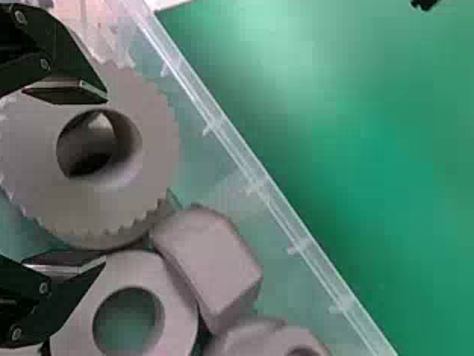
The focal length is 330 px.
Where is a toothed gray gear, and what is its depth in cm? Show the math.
Pixel: (90, 208)
Opposite edges: (9, 197), (175, 121)
Size in pixels = √((175 - 9)² + (197 - 121)²) = 183 px
Physical size ≈ 10.3 cm
Depth = focal length · physical size / size in pixels = 330 · 10.3 / 183 = 18.6 cm
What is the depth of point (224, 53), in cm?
39.6
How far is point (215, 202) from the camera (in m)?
0.26
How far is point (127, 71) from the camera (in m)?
0.19
